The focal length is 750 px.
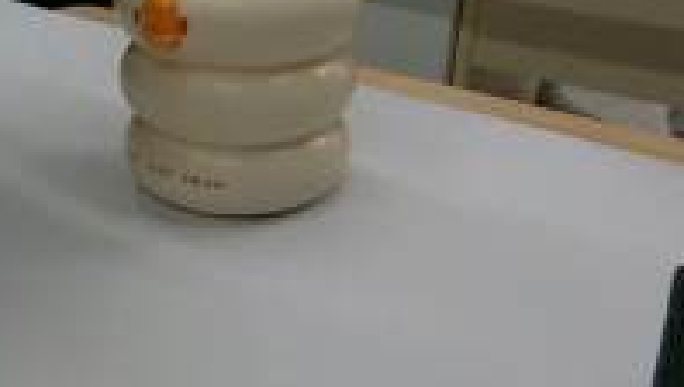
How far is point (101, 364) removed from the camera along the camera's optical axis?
0.229 metres

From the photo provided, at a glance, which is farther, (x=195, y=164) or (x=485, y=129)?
(x=485, y=129)

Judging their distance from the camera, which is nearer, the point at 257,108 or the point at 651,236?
the point at 257,108

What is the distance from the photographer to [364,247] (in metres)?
0.309

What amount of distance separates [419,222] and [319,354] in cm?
10.3

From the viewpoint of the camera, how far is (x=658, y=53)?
139.5 cm

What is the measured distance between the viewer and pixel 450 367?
244 millimetres

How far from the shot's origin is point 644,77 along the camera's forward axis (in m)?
1.420

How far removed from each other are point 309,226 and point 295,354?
8.7 cm

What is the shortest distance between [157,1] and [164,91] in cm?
3.6

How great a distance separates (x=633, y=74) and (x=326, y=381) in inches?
52.37

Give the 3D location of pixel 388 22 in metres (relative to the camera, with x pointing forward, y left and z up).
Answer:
(1.587, -0.089, 0.347)

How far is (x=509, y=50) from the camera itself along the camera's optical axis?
5.010 feet

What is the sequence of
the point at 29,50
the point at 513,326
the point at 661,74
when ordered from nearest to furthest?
the point at 513,326 → the point at 29,50 → the point at 661,74

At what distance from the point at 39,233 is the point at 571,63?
1.323 metres

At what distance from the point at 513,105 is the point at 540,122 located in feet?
0.106

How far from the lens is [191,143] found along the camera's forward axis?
302 millimetres

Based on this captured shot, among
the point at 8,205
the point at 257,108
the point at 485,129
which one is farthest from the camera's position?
the point at 485,129

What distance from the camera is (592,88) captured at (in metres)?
1.473

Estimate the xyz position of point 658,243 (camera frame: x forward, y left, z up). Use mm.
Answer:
(332, -132, -22)

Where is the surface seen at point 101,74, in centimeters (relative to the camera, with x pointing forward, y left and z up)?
(48.2, 15.7, 7.8)

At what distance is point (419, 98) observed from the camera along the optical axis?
1.692ft

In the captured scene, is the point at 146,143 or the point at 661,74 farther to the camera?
the point at 661,74
